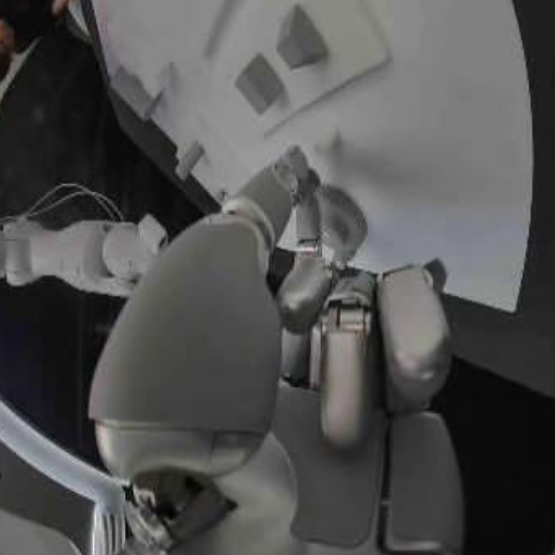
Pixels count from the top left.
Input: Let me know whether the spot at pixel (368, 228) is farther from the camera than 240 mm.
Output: No.
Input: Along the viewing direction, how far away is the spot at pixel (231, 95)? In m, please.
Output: Approximately 0.131 m.
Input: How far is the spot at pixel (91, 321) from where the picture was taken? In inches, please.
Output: Approximately 37.7 in.
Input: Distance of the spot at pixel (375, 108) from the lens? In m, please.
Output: Approximately 0.083 m.
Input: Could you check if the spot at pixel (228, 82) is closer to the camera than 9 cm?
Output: No.
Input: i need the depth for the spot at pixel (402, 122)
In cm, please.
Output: Approximately 7.9 cm.
